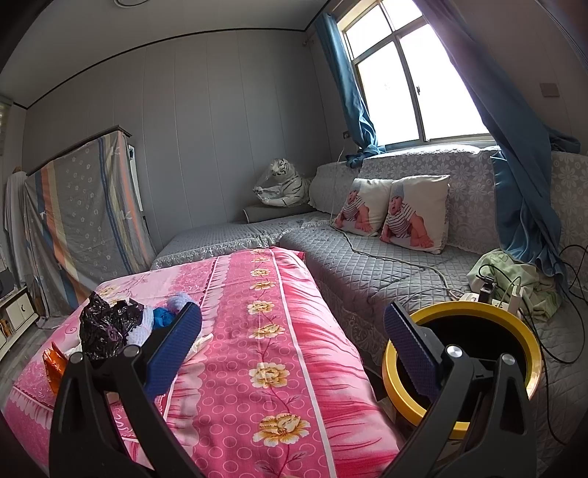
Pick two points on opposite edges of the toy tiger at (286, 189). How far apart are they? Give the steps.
Actual size ≈ 49.9 cm
Endpoints: (266, 175), (305, 202)
Size in pixels = √((305 − 266)² + (202 − 175)²) = 47 px
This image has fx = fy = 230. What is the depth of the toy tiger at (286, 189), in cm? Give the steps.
Distance = focal length × actual size ÷ size in pixels = 230 × 49.9 ÷ 47 = 244.2 cm
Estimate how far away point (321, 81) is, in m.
2.350
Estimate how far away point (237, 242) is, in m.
1.535
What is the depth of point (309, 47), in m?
2.272
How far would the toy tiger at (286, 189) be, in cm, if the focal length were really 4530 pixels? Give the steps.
Distance = focal length × actual size ÷ size in pixels = 4530 × 49.9 ÷ 47 = 4809.5 cm
